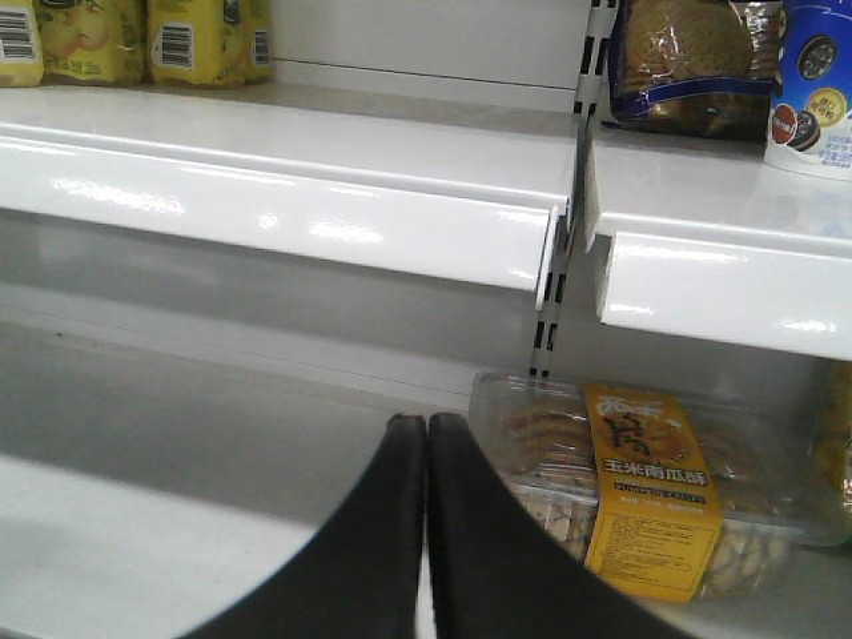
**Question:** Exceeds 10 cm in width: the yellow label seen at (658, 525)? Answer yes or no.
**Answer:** No.

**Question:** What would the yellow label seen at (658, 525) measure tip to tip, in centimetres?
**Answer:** 15.1 cm.

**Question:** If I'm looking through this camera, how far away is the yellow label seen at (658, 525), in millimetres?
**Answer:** 407 mm.

